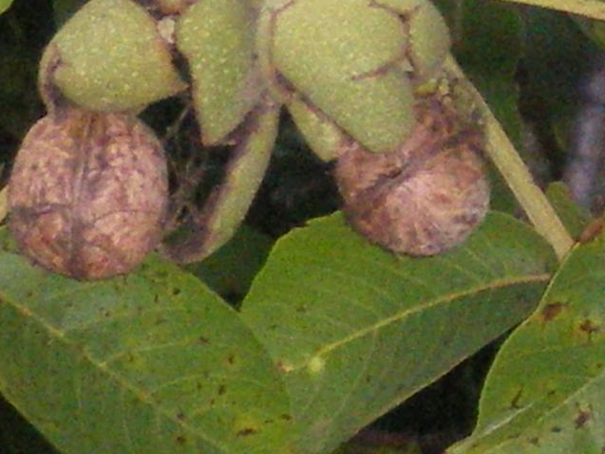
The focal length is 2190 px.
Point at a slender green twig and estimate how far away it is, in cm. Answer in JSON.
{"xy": [520, 177], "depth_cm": 48.7}
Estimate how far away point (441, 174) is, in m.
0.470
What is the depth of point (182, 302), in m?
0.494
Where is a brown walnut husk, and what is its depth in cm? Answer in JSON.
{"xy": [89, 193], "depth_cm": 45.8}
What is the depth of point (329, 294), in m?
0.504
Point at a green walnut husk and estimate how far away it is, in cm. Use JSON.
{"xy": [155, 48], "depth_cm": 45.2}
